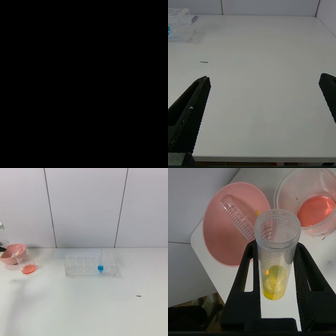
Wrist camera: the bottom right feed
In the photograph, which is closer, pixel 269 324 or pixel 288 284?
pixel 269 324

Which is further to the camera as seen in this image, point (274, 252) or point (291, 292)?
point (291, 292)

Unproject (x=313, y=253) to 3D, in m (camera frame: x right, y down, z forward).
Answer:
(0.112, 0.004, 0.266)

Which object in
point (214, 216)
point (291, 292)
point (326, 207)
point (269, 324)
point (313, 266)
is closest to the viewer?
point (269, 324)

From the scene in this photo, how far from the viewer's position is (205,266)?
1.334ft

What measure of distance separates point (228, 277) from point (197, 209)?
184 millimetres

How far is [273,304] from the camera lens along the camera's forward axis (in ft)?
1.007

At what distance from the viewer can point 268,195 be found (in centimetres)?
31.4

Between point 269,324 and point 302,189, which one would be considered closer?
point 269,324

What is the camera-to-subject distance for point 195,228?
42.9 centimetres

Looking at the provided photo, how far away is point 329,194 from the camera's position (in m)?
0.237

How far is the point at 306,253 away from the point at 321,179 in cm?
14.2

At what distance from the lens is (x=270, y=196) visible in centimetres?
31.2

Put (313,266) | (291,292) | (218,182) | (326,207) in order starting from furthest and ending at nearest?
(218,182) → (291,292) → (326,207) → (313,266)

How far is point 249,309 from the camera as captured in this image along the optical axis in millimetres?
71

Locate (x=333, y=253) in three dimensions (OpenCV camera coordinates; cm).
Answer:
(14.0, 0.3, 24.9)

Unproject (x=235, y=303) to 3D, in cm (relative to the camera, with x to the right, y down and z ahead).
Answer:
(-0.8, 2.5, 7.5)

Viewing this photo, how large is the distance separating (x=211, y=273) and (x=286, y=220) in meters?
0.318

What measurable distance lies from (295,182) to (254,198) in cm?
10.1

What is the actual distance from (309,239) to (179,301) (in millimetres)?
726

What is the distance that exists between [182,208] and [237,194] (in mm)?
145

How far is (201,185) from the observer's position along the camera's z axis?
1.097ft

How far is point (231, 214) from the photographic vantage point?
0.289 meters
